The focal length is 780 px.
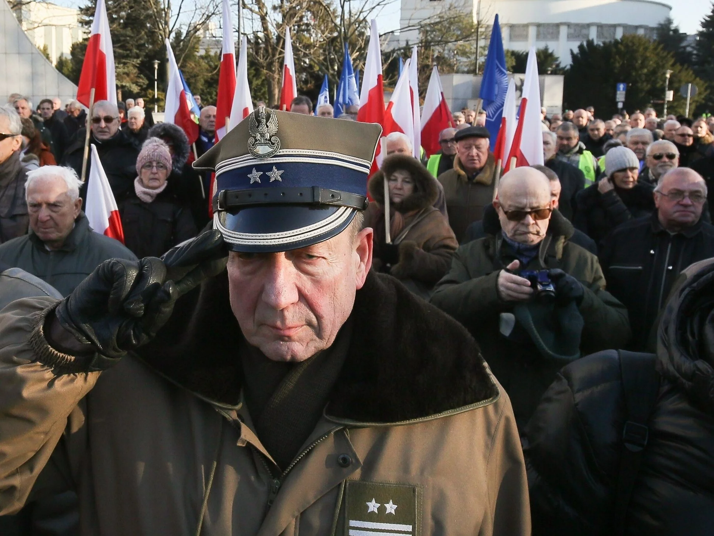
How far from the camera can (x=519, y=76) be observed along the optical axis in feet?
117

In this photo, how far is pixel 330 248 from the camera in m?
1.78

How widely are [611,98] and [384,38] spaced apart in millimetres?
14985

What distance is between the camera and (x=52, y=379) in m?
1.57

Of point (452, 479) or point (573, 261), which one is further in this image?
point (573, 261)

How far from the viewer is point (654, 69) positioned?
4719 cm

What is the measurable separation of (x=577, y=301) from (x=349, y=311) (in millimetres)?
2035

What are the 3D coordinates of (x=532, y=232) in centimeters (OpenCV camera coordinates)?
(89, -18, 395)

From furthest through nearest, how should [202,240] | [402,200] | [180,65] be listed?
[180,65] → [402,200] → [202,240]

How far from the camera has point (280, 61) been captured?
30422 mm

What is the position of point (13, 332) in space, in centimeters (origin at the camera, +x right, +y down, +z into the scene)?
(-72, 13, 163)

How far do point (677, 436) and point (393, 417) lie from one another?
717 millimetres

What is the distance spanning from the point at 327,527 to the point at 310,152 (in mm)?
847

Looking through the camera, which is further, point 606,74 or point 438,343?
point 606,74

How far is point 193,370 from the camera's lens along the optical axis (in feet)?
5.93

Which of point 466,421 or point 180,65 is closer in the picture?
point 466,421

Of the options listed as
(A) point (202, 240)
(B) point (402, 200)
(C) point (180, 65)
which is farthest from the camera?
(C) point (180, 65)

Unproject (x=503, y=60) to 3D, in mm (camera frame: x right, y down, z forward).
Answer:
(1699, -2402, 9031)

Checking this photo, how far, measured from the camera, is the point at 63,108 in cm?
1931

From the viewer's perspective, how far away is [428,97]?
9625 mm

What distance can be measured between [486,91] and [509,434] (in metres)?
7.64

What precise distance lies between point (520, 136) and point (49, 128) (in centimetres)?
952

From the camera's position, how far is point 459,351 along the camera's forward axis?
6.35ft
